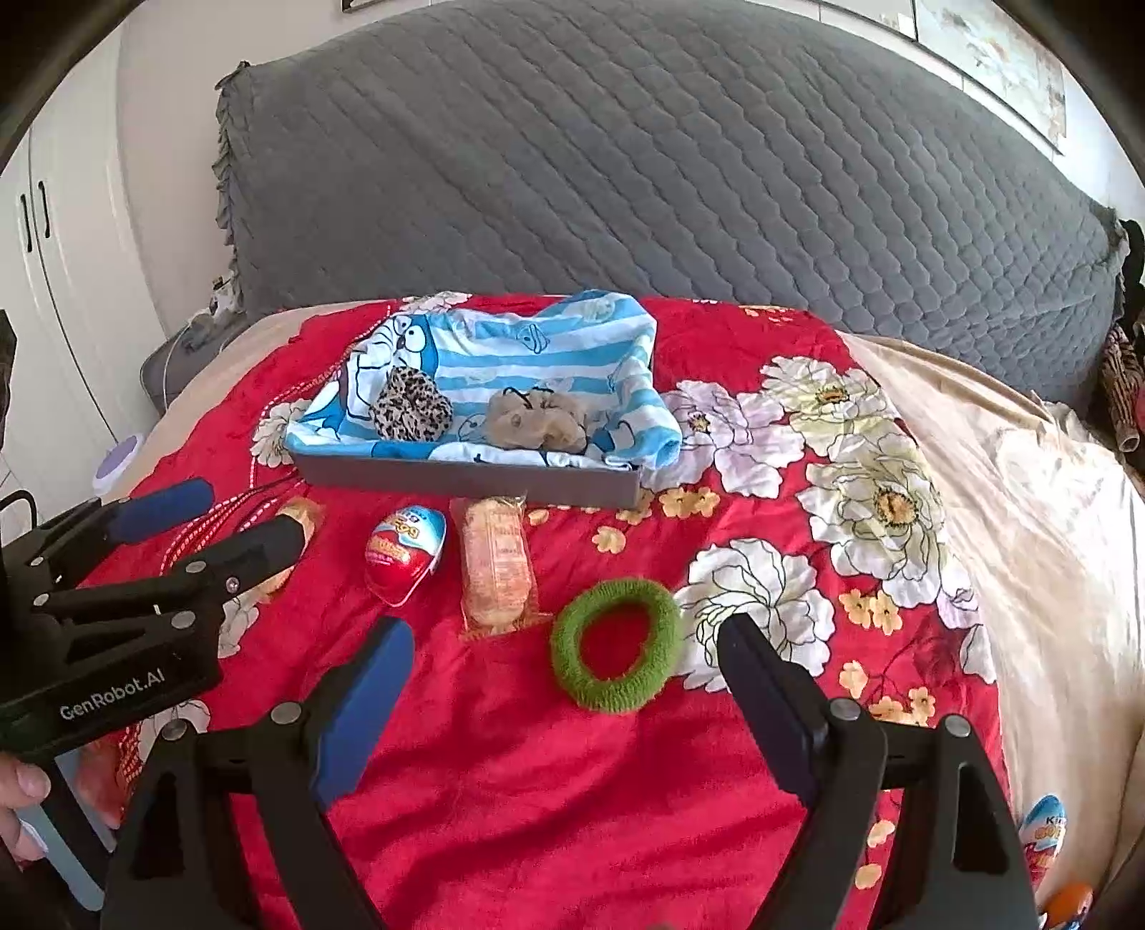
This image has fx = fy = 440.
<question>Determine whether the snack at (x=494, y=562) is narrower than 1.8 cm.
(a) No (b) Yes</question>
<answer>a</answer>
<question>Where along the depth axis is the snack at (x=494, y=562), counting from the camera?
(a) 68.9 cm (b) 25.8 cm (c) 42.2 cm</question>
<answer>b</answer>
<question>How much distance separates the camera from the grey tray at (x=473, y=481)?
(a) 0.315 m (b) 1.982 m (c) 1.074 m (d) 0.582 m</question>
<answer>a</answer>
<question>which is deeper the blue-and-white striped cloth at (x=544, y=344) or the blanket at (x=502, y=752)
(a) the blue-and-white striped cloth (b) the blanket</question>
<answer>a</answer>
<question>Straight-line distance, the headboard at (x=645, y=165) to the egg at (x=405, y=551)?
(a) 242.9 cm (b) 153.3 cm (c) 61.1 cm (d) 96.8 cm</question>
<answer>c</answer>
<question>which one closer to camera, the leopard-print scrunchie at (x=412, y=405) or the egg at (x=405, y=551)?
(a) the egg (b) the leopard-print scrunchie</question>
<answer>a</answer>
